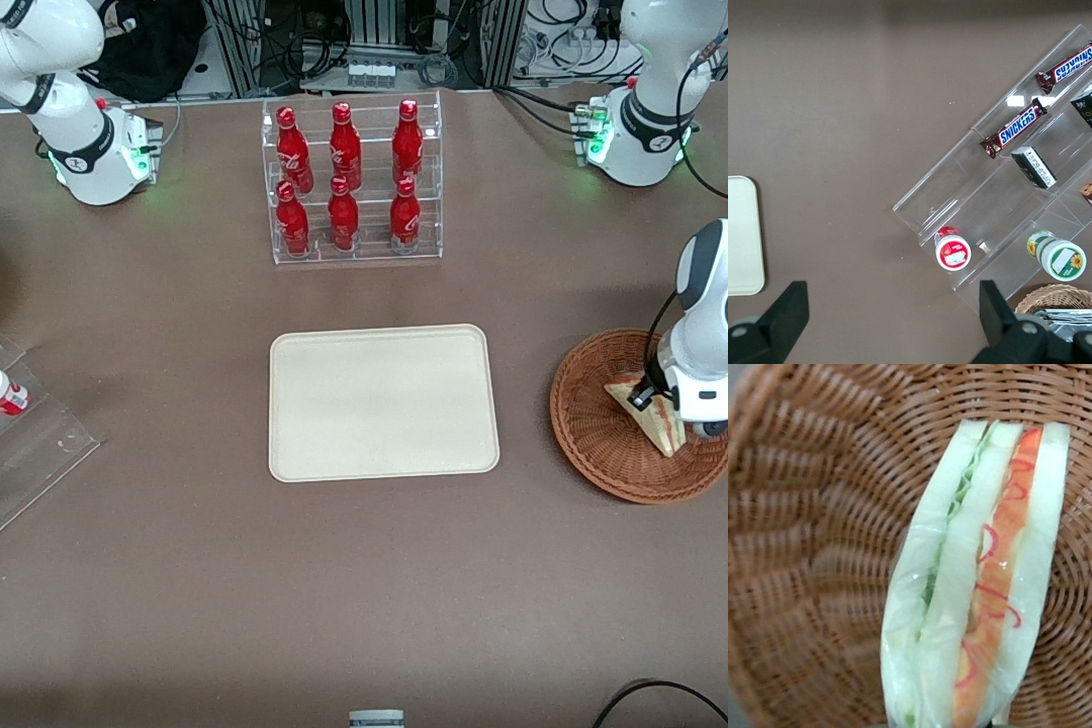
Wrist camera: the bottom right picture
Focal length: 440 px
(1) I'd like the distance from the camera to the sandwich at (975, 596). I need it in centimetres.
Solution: About 13.9 centimetres
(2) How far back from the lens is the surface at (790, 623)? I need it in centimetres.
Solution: About 25.2 centimetres
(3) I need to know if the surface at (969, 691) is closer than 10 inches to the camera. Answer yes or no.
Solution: Yes
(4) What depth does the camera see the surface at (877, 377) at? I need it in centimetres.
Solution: About 21.4 centimetres
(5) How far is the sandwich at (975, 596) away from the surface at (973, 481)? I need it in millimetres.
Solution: About 47 millimetres
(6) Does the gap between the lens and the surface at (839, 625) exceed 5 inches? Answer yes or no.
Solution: Yes
